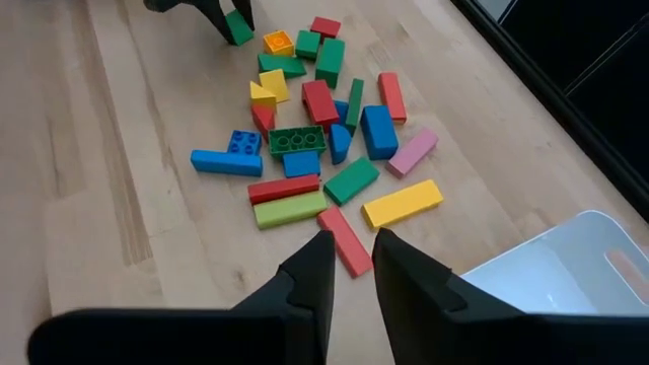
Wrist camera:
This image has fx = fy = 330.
Prompt: Sweeping upward from the bottom border of the picture, would the yellow bar located at (418, 198) be reached after the stray blue block located at (377, 126)?
Options: no | yes
Response: no

Prompt: If the gripper moved a little to the left in this view, would it get closer to the stray blue block located at (377, 126)?
Options: no | yes
Response: no

